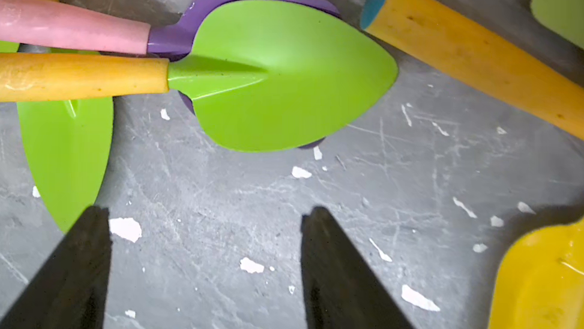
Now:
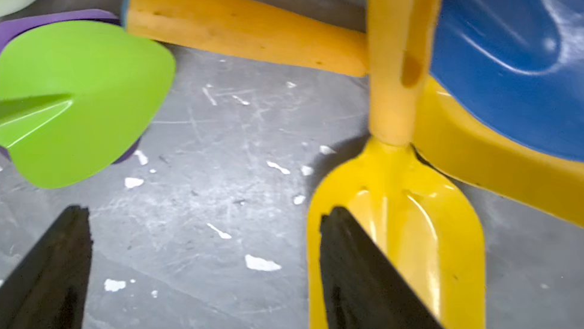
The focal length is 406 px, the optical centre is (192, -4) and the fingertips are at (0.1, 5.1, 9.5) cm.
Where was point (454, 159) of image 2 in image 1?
out of view
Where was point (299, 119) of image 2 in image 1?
[501, 168]
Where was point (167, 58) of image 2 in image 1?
[390, 65]
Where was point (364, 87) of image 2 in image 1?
out of view
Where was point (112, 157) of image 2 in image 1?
[300, 141]
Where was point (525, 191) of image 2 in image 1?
out of view
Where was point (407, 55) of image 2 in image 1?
out of view
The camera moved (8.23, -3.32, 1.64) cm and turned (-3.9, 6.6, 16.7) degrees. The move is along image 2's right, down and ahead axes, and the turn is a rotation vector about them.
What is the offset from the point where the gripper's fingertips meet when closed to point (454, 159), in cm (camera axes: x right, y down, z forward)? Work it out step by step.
In image 1: out of view, so can't triangulate
Depth by eye ≈ 16.1 cm
Right of the camera ≈ 10.4 cm
Down from the camera ≈ 6.0 cm
From the fingertips = (right, down, depth) - fingertips = (10.4, 6.0, 16.1) - (0.1, 5.1, 9.5) = (10.3, 0.9, 6.6) cm
Would closing now pinch that exact spot? no
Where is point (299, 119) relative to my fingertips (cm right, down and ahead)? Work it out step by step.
In image 1: (501, 168)
Lens distortion: small
With the camera's turn undone = (501, 168) rotated by (3.9, -6.6, -16.7) degrees = (457, 45)
Disparity in x = 457 - 299 = 158 px
Pixels from centre = 457 - 192 = 265 px
Depth = (focal length * move right - pixels from centre * move ahead) / disparity = (406 * 8.23 - 265 * 1.64) / 158 = (3341.38 - 434.6) / 158 = 2906.78 / 158 = 18.4 cm
Right of the camera ≈ 4.9 cm
Down from the camera ≈ 5.2 cm
From the fingertips = (right, down, depth) - fingertips = (4.9, 5.2, 18.4) - (0.1, 5.1, 9.5) = (4.8, 0.1, 8.9) cm
Would closing now pinch that exact spot? no
